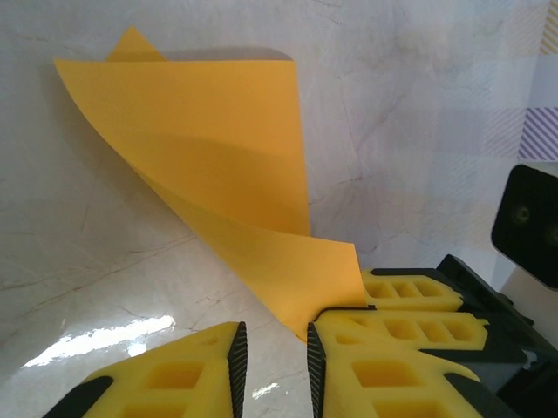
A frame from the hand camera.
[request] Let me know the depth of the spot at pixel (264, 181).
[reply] Roughly 13.7 cm from the viewpoint.
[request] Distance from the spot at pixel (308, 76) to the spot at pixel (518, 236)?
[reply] It comes to 11.5 cm.
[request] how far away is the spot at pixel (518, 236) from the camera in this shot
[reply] Maybe 14.7 cm.
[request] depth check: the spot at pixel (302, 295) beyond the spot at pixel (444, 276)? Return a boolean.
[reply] false
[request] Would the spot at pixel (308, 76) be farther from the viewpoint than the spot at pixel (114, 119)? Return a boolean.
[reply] true
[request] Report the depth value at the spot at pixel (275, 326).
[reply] About 16.2 cm from the camera.
